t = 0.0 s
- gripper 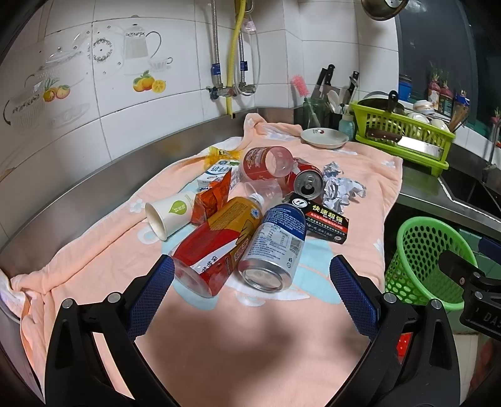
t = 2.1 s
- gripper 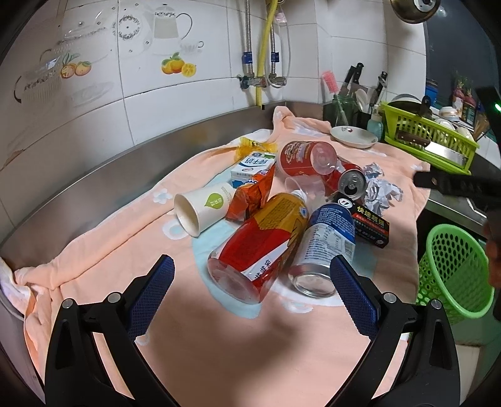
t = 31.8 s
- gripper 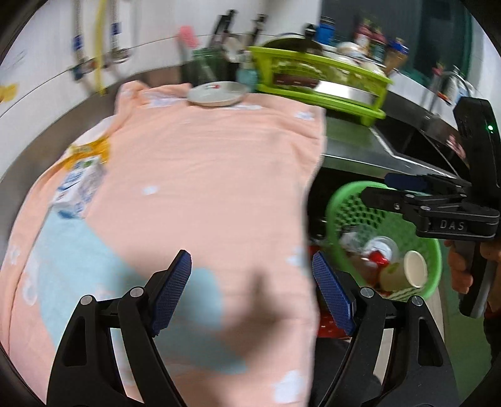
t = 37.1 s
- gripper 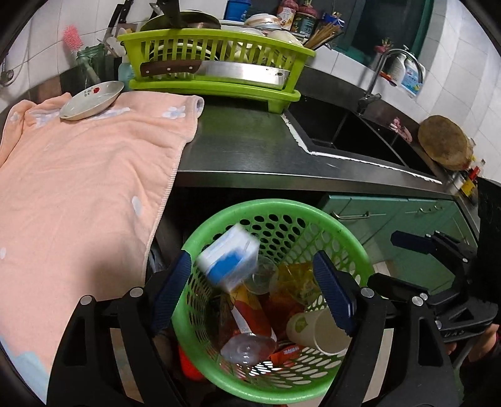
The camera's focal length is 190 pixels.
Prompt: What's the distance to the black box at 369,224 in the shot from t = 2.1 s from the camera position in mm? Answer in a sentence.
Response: The depth of the black box at 369,224 in the shot from t = 2.1 s is 246 mm.

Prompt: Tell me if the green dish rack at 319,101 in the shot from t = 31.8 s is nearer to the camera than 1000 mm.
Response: yes

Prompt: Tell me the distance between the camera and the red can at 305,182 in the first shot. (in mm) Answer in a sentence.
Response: From the look of it, the red can at 305,182 in the first shot is 319 mm from the camera.

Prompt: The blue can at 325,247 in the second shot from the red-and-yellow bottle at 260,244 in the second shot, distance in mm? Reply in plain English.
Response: Straight-line distance, the blue can at 325,247 in the second shot to the red-and-yellow bottle at 260,244 in the second shot: 67 mm.

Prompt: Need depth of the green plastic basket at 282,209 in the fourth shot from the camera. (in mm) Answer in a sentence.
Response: Measured from the camera, the green plastic basket at 282,209 in the fourth shot is 282 mm away.

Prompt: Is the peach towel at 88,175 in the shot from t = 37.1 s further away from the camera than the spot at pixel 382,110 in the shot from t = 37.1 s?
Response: no

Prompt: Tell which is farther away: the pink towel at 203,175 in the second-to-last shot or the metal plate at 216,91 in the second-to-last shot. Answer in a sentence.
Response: Ranking the pink towel at 203,175 in the second-to-last shot and the metal plate at 216,91 in the second-to-last shot by depth, the farther comes out as the metal plate.

